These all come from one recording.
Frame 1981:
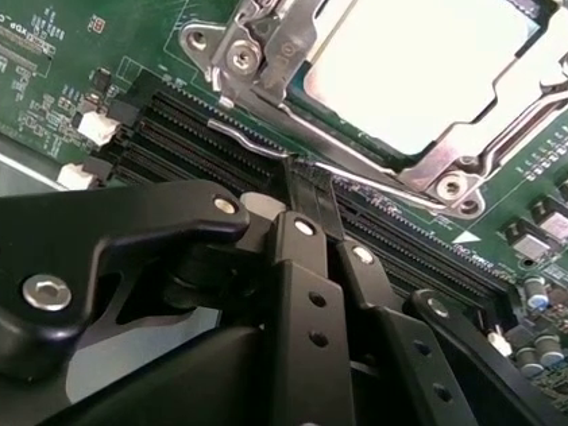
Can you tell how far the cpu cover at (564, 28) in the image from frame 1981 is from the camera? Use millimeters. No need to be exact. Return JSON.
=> {"value_mm": 125}
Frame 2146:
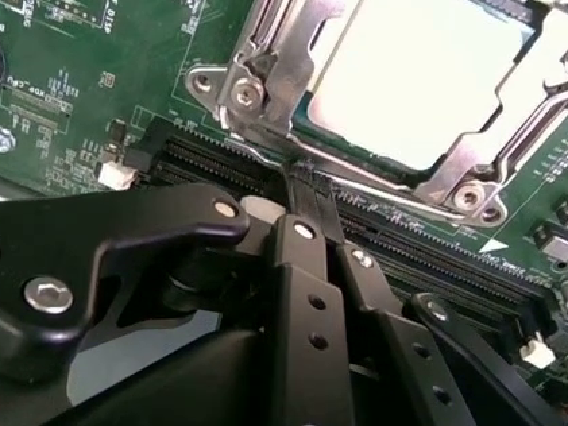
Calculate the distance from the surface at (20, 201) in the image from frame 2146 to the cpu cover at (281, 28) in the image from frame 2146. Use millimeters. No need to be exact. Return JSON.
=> {"value_mm": 76}
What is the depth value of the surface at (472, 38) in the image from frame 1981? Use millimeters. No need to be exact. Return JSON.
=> {"value_mm": 128}
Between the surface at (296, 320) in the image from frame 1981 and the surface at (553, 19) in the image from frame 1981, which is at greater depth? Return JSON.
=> {"value": "surface at (553, 19) in the image from frame 1981"}
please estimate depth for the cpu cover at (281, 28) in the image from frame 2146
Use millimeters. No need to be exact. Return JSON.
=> {"value_mm": 131}
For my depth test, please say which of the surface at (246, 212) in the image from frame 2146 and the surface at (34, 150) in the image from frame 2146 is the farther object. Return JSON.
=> {"value": "surface at (34, 150) in the image from frame 2146"}
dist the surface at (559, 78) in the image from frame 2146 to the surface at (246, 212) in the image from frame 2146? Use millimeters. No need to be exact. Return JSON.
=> {"value_mm": 85}
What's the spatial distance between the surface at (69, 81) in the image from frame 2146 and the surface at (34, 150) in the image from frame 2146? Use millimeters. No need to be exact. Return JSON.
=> {"value_mm": 30}
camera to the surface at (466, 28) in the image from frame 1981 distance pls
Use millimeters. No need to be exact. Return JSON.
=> {"value_mm": 126}
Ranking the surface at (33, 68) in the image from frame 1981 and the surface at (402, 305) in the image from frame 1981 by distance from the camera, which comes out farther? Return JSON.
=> {"value": "surface at (33, 68) in the image from frame 1981"}
